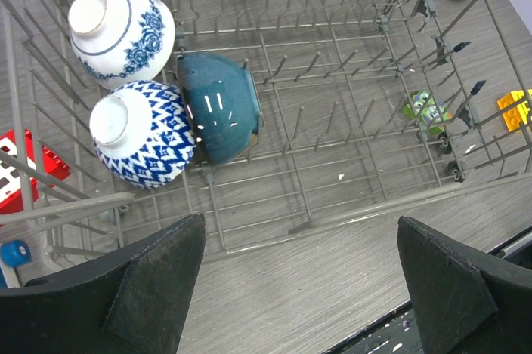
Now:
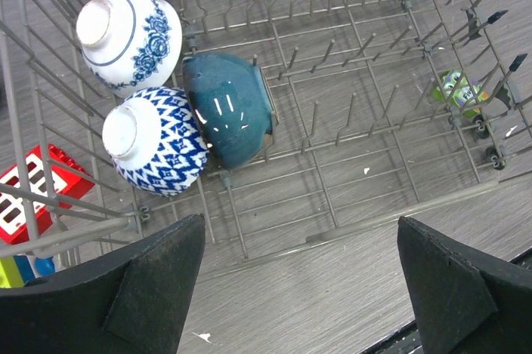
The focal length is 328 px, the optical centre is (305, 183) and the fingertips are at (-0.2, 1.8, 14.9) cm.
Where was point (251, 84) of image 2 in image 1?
[242, 85]
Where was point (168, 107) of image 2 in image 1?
[159, 100]
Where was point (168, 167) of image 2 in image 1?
[156, 158]
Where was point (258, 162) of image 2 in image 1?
[240, 161]
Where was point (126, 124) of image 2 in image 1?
[116, 113]
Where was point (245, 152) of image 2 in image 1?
[231, 149]
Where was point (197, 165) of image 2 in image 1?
[184, 159]
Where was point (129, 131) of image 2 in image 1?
[119, 120]
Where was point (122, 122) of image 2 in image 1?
[111, 111]
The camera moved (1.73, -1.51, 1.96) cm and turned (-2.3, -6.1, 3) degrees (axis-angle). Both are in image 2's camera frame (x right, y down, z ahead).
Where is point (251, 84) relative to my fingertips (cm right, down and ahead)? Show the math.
Match in image 1: (242, 85)
Lens distortion: small
Without the rotation = (242, 85) rotated by (2.3, 6.1, -3) degrees = (272, 75)
Shift in x = 272 − 251 = 21 px
Pixels from centre = 272 − 305 = -33 px
Depth = (focal length × move right − pixels from centre × move ahead) ÷ shift = (328 × 1.73 − (-33) × 1.96) ÷ 21 = (567.44 − (-64.68)) ÷ 21 = 632.12 ÷ 21 = 30.1 cm
Right of the camera = (x − centre x) × depth ÷ focal length = (251 − 305) × 30.1 ÷ 328 = -5.0 cm
Down from the camera = (y − centre y) × depth ÷ focal length = (84 − 183) × 30.1 ÷ 328 = -9.1 cm
From the fingertips = (right, down, depth) − fingertips = (-5.0, -9.1, 30.1) − (-0.2, 1.8, 14.9) = (-4.8, -10.9, 15.2) cm
Would the fingertips close on that exact spot? no
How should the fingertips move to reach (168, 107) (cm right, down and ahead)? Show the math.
Match in image 1: (159, 100)
Lens distortion: small
Without the rotation = (159, 100) rotated by (2.3, 6.1, -3) degrees = (194, 96)
Shift in x = 194 − 168 = 26 px
Pixels from centre = 194 − 305 = -111 px
Depth = (focal length × move right − pixels from centre × move ahead) ÷ shift = (328 × 1.73 − (-111) × 1.96) ÷ 26 = (567.44 − (-217.56)) ÷ 26 = 785 ÷ 26 = 30.2 cm
Right of the camera ≈ -12.8 cm
Down from the camera ≈ -7.0 cm
From the fingertips = (right, down, depth) − fingertips = (-12.8, -7.0, 30.2) − (-0.2, 1.8, 14.9) = (-12.6, -8.8, 15.3) cm
Would the fingertips close on that exact spot? no
